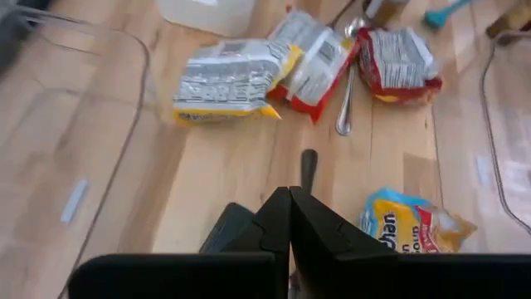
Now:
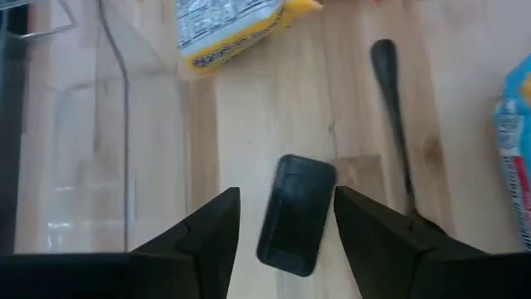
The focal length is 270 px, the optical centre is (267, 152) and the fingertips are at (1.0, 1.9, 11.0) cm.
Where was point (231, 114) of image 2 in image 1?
[193, 160]
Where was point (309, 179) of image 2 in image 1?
[242, 221]
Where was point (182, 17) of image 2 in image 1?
[185, 82]
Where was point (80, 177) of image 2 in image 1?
[28, 167]
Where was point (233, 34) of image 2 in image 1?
[219, 110]
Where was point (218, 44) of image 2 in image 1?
[206, 111]
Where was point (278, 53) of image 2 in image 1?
[242, 131]
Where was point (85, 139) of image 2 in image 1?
[50, 135]
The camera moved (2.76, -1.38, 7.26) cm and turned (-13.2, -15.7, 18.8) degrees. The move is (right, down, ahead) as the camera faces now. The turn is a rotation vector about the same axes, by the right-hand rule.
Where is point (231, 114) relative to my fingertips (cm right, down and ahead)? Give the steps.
In image 1: (193, 160)
Lens distortion: small
Corrected for the turn = (193, 160) rotated by (13.2, 15.7, -18.8) degrees = (264, 110)
Shift in x = 264 − 231 = 33 px
Pixels from centre = 264 − 267 = -3 px
Depth = (focal length × move right − pixels from centre × move ahead) ÷ shift = (270 × 2.76 − (-3) × 7.26) ÷ 33 = (745.2 − (-21.78)) ÷ 33 = 766.98 ÷ 33 = 23.2 cm
Right of the camera = (x − centre x) × depth ÷ focal length = (231 − 267) × 23.2 ÷ 270 = -3.1 cm
Down from the camera = (y − centre y) × depth ÷ focal length = (114 − 152) × 23.2 ÷ 270 = -3.3 cm
From the fingertips = (right, down, depth) − fingertips = (-3.1, -3.3, 23.2) − (1.0, 1.9, 11.0) = (-4.1, -5.2, 12.2) cm
Between the fingers? no
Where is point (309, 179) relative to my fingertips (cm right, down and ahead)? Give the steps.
In image 1: (242, 221)
Lens distortion: small
Corrected for the turn = (242, 221) rotated by (13.2, 15.7, -18.8) degrees = (329, 151)
Shift in y = 151 − 179 = -28 px
Pixels from centre = 151 − 152 = -1 px
Depth = (focal length × move down − pixels from centre × move ahead) ÷ shift = (270 × (-1.38) − (-1) × 7.26) ÷ (-28) = (-372.6 − (-7.26)) ÷ (-28) = -365.34 ÷ (-28) = 13.0 cm
Right of the camera = (x − centre x) × depth ÷ focal length = (309 − 267) × 13.0 ÷ 270 = 2.0 cm
Down from the camera = (y − centre y) × depth ÷ focal length = (179 − 152) × 13.0 ÷ 270 = 1.3 cm
From the fingertips = (right, down, depth) − fingertips = (2.0, 1.3, 13.0) − (1.0, 1.9, 11.0) = (1.0, -0.6, 2.0) cm
Between the fingers? no
